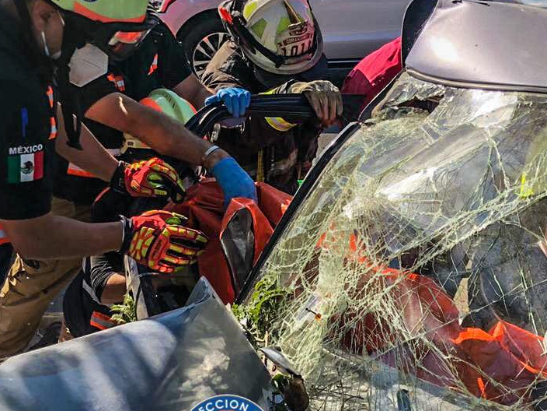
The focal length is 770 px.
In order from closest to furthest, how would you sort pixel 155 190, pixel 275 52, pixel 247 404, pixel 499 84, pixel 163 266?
pixel 247 404 → pixel 499 84 → pixel 163 266 → pixel 155 190 → pixel 275 52

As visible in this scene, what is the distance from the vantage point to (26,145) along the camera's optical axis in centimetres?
190

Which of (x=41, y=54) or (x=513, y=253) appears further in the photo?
(x=41, y=54)

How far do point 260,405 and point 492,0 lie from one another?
1.26 m

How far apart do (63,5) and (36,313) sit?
1558mm

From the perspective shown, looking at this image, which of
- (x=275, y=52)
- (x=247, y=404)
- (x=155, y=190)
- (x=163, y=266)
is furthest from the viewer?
(x=275, y=52)

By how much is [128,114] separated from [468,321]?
1.64 metres

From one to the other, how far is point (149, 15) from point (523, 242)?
134 centimetres

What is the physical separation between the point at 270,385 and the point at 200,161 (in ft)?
4.19

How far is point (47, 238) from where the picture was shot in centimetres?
208

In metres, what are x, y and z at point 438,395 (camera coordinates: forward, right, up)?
(1.57, 0.33, -0.38)

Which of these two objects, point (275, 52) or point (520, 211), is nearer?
point (520, 211)

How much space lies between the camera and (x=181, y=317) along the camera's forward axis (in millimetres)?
1724

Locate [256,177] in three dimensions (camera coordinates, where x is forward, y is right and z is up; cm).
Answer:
(336, -7, 12)

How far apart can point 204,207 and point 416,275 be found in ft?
3.49

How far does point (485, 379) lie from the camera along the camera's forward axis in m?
1.58

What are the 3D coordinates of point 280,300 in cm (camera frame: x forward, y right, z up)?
(184, 1, -22)

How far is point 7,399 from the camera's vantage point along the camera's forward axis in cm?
153

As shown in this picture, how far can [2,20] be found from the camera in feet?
6.52

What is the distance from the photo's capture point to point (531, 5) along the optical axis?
1.97 meters

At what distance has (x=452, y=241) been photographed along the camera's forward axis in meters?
1.69

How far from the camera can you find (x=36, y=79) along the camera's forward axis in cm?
196

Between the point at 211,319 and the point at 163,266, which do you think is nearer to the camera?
the point at 211,319
